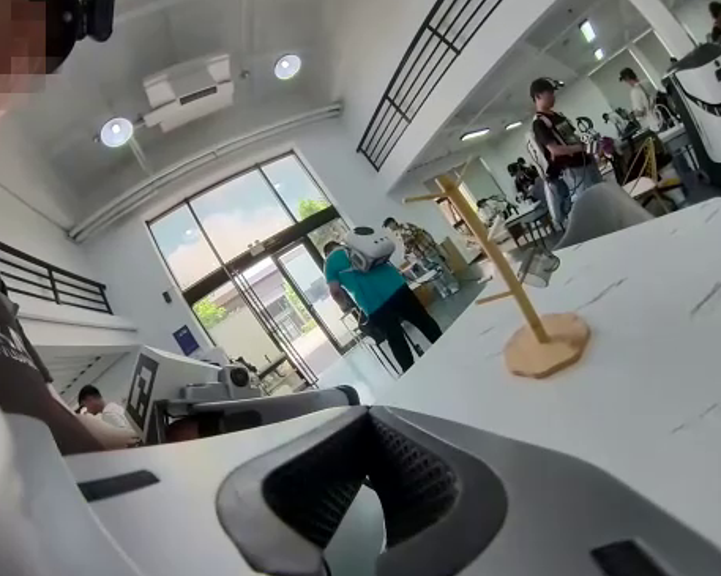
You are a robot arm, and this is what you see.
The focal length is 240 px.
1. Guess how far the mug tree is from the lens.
~0.34 meters
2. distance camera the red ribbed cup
I don't see a red ribbed cup.
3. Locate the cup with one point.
column 546, row 272
